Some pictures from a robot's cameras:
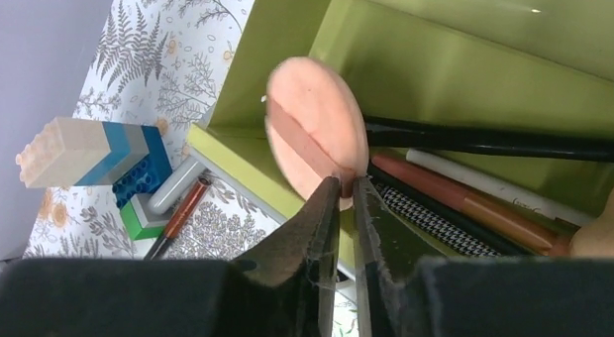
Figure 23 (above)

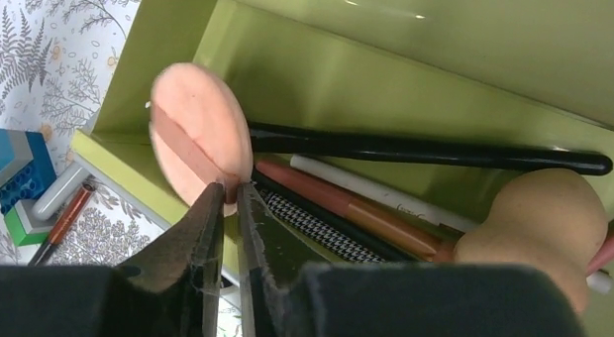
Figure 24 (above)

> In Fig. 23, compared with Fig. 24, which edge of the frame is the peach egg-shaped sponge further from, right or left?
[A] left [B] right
A
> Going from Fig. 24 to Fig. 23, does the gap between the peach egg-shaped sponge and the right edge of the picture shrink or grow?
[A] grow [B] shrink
B
